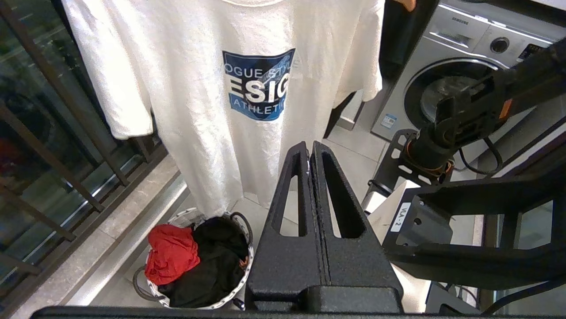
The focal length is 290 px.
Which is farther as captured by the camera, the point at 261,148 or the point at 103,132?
the point at 103,132

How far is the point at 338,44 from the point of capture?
0.545 m

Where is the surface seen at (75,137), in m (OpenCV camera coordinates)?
(-0.658, -0.080, 0.916)

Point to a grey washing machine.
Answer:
(446, 75)

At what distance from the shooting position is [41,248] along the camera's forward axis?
969 millimetres

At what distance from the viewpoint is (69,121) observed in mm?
877

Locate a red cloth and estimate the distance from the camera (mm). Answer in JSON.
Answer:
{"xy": [170, 259], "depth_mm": 948}

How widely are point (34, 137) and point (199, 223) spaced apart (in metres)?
0.562

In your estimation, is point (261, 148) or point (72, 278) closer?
point (261, 148)

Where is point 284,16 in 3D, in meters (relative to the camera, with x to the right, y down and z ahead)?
(0.003, -0.241, 0.476)

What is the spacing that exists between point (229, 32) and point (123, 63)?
0.173 metres

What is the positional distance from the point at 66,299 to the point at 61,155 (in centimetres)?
51.2

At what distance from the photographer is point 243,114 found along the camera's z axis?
60.2 centimetres

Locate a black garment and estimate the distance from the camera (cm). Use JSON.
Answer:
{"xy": [208, 262], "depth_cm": 99.7}

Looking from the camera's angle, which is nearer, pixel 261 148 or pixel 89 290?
pixel 261 148

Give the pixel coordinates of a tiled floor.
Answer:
[349, 155]

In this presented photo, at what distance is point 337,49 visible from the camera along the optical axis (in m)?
0.553

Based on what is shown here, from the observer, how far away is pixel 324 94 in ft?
2.028

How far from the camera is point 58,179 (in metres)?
0.917

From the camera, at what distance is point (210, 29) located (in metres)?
0.458

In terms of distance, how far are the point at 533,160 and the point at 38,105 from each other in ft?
6.124
